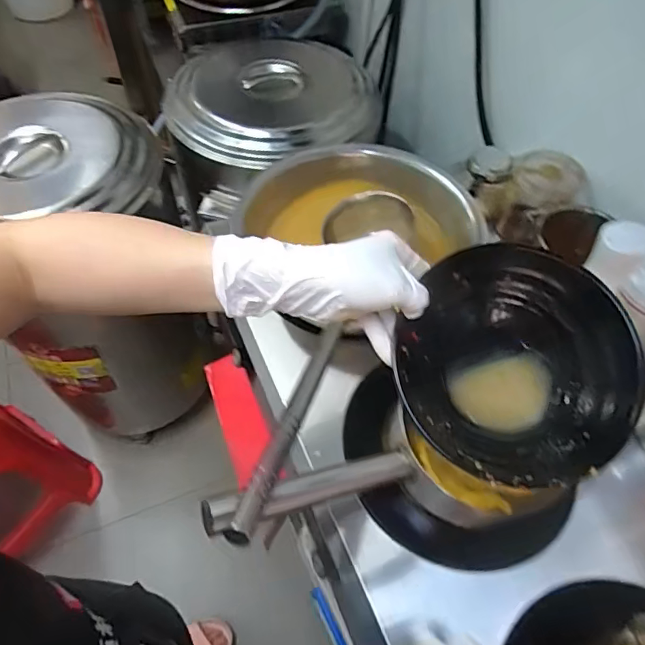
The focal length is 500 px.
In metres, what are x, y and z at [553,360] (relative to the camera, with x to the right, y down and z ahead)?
(0.199, 0.032, 0.438)

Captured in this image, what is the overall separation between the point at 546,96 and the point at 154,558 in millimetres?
1500

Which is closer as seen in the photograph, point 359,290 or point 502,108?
point 359,290

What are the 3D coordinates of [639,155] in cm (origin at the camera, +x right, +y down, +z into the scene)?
(71.9, -38.3, 114.6)

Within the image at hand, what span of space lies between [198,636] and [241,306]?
109.2 cm

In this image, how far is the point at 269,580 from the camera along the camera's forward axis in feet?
4.292

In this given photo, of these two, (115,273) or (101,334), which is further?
(101,334)

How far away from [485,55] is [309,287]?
991mm

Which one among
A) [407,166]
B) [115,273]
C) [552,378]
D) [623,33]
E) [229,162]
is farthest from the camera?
[623,33]

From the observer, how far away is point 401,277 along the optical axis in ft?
1.221

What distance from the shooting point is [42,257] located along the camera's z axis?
33.5cm

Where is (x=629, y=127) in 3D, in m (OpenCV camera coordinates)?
(0.695, -0.445, 1.145)

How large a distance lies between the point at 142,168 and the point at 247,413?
514 mm

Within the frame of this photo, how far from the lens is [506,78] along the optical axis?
112.7cm

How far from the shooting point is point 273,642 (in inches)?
48.58

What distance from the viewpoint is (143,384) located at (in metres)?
1.143

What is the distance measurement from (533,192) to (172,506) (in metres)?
1.148

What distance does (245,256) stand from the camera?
349 millimetres

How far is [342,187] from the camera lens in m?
0.859

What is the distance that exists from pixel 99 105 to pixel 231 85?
26.0 centimetres

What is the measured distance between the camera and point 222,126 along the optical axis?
0.931m

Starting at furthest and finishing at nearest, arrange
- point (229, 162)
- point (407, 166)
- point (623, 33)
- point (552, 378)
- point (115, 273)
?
1. point (623, 33)
2. point (229, 162)
3. point (407, 166)
4. point (552, 378)
5. point (115, 273)
